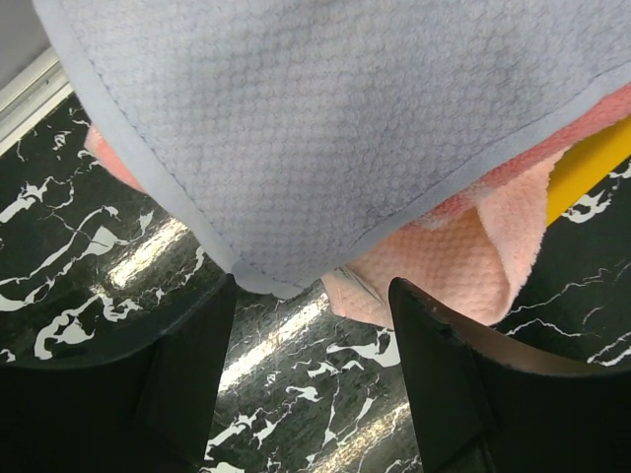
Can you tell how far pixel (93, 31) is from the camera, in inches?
5.1
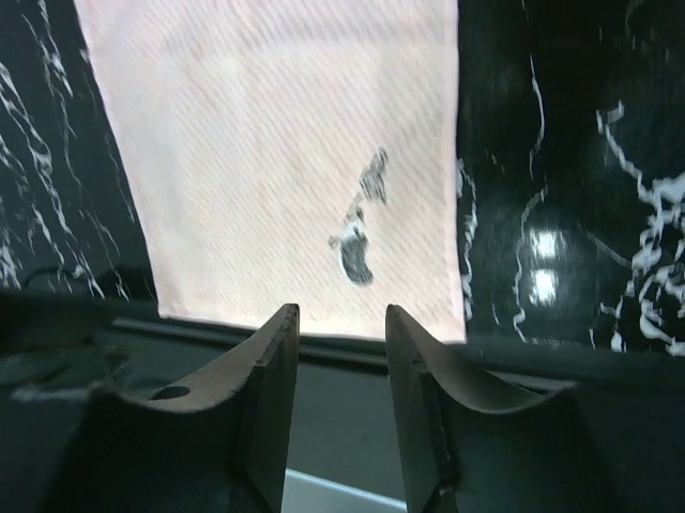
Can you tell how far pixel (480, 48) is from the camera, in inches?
7.5
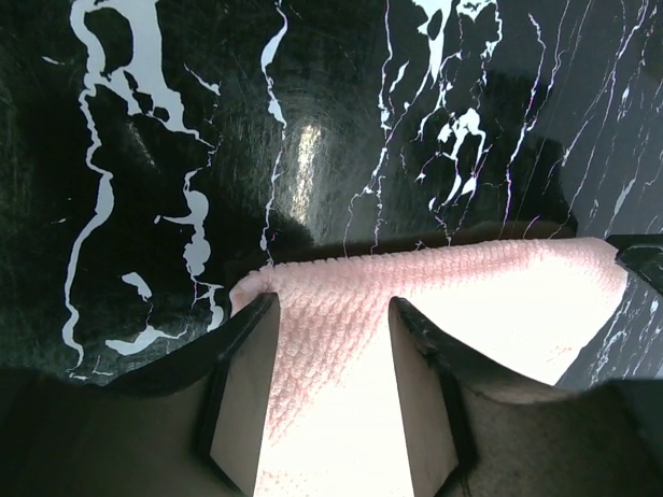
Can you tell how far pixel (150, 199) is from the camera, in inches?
4.7
